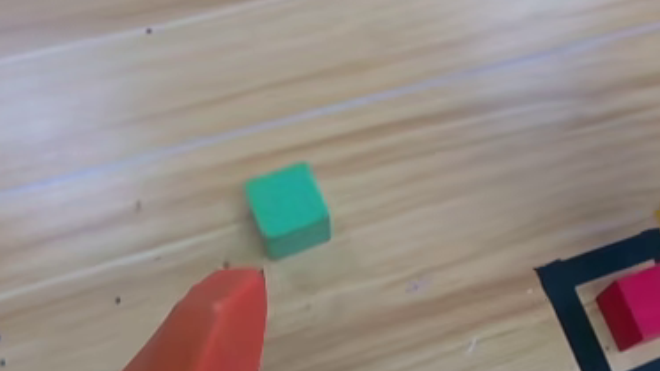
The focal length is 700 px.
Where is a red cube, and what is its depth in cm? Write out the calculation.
Pixel: (639, 304)
Edges: (632, 272), (656, 337)
Size in pixels = √((656 - 632)² + (337 - 272)²) = 69 px
Actual size ≈ 4.1 cm
Depth = focal length · actual size / size in pixels = 700 · 4.1 / 69 = 41.6 cm
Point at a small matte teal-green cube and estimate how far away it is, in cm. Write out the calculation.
Pixel: (285, 202)
Edges: (275, 172), (304, 250)
Size in pixels = √((304 - 275)² + (250 - 172)²) = 83 px
Actual size ≈ 5.2 cm
Depth = focal length · actual size / size in pixels = 700 · 5.2 / 83 = 43.9 cm
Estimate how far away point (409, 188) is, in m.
0.472
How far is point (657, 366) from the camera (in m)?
0.449
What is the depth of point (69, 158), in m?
0.450
